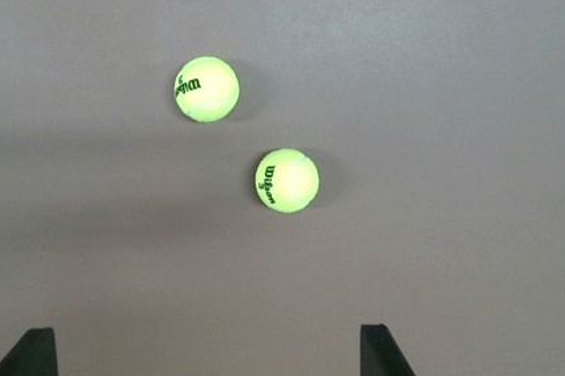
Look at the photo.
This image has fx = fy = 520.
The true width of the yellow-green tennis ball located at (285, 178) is 6 cm.
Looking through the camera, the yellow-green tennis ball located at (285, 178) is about 53 cm away.
